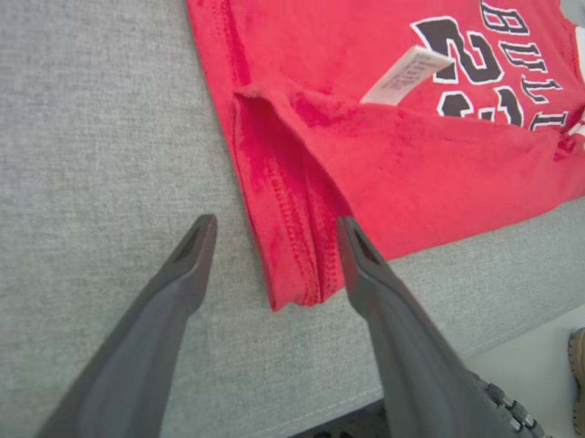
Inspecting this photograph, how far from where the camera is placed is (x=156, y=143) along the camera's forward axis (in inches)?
4.33

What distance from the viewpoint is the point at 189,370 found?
0.112 meters

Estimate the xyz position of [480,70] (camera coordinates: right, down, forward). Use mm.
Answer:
(128, -102, 207)

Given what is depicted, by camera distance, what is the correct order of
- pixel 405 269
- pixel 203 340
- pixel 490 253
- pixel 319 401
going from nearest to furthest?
pixel 203 340
pixel 319 401
pixel 405 269
pixel 490 253

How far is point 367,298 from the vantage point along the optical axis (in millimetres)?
80

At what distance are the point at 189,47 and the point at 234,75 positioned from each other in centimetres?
2.3

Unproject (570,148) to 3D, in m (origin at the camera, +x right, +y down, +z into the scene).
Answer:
(0.209, -0.053, 0.231)

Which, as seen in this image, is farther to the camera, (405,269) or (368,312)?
(405,269)

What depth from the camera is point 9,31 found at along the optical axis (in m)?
0.091

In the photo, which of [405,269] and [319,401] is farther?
[405,269]

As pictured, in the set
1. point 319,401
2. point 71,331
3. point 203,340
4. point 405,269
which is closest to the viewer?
point 71,331

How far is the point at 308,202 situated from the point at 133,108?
0.080 metres

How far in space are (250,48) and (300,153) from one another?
5.1 centimetres

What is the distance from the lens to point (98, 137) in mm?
101

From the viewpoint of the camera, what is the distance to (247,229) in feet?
0.409

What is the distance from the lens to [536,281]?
0.227 meters

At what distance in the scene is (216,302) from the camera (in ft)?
0.385

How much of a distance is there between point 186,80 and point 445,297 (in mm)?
178

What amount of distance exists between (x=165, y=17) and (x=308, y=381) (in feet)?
0.565

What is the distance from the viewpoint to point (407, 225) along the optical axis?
15.6 cm

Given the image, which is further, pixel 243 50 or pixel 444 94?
pixel 444 94

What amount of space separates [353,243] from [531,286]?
0.680 feet

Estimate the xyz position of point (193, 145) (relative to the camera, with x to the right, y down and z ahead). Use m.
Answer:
(-0.040, -0.030, 0.116)
